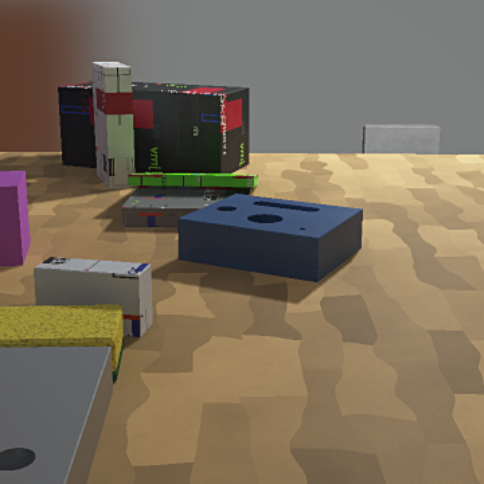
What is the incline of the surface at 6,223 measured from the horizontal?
~90°

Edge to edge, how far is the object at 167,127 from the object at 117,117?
~0.7 inches

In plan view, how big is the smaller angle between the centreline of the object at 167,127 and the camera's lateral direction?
~21°

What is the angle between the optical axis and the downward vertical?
~74°

